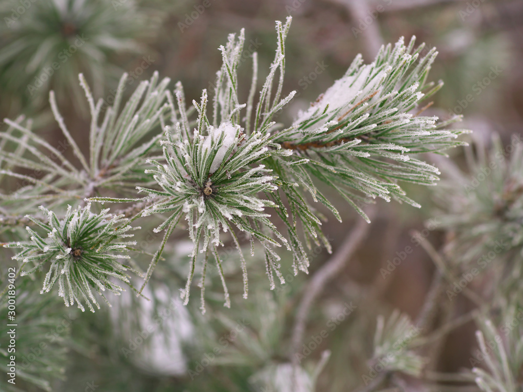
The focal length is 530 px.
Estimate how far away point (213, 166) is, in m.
0.250
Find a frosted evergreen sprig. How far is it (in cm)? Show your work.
Pixel: (217, 189)
Edge pixels: (204, 91), (243, 296)
Size in the image = √((243 - 204)² + (296 - 91)²) = 209 px
Physical size ≈ 9.7 cm
Depth = focal length × physical size / size in the image = 530 × 9.7 / 209 = 24.6 cm
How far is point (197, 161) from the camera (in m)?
0.244
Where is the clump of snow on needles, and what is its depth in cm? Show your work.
Pixel: (344, 92)
Edge pixels: (294, 121), (387, 70)
Size in the image = √((387 - 294)² + (121 - 70)²) = 106 px
Physical size ≈ 5.3 cm
Depth = focal length × physical size / size in the image = 530 × 5.3 / 106 = 26.5 cm
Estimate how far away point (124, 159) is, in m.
0.309
